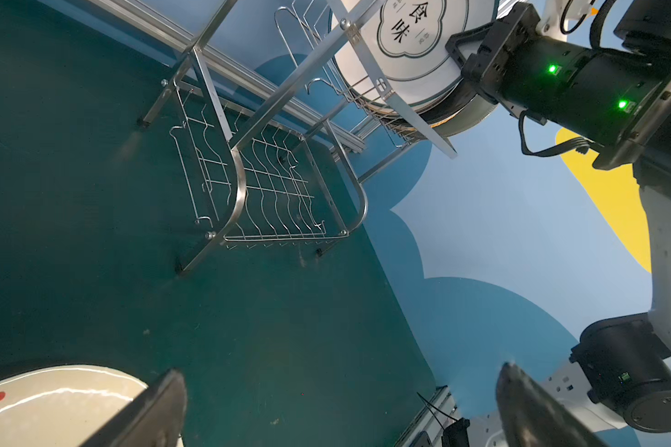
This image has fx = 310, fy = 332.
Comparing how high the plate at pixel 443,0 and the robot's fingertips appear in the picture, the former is higher.
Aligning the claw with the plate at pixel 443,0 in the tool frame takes 0.12 meters right and 0.12 meters up.
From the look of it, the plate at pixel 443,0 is 0.36 meters from the camera.
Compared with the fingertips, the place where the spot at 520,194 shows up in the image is higher.
